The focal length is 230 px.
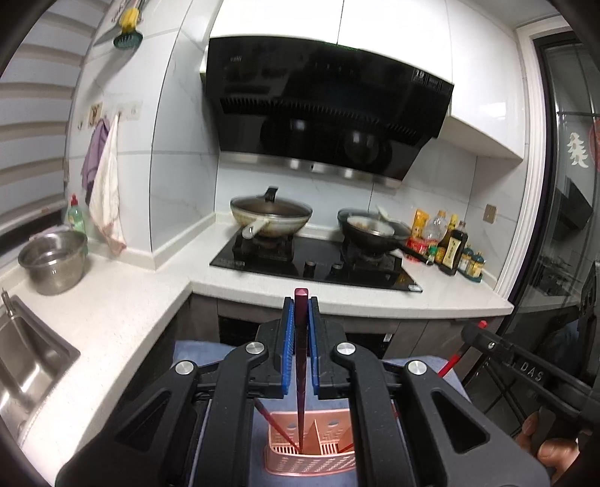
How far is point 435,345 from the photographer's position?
2.428 ft

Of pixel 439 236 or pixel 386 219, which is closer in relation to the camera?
pixel 386 219

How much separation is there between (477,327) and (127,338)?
566 millimetres

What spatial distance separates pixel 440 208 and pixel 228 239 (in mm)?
1147

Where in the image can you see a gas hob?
[315, 262]

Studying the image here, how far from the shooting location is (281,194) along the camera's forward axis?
113.1cm

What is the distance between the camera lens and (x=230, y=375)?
0.063 meters

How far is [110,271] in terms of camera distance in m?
0.534

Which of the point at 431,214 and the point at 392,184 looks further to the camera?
the point at 431,214

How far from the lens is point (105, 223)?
1.570 feet

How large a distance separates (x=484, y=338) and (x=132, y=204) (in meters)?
0.802

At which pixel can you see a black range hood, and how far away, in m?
(326, 120), 0.838 m

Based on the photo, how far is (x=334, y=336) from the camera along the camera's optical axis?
3.55 inches

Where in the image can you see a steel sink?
(26, 360)

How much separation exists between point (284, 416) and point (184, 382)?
0.238 m

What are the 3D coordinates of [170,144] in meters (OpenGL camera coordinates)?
(-0.407, 0.308, -0.588)

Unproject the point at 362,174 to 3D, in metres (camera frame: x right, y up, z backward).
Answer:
(0.294, 0.324, -1.032)

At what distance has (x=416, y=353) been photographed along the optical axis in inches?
29.46

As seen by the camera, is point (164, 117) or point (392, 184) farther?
point (392, 184)

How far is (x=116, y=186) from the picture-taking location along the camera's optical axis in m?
0.511
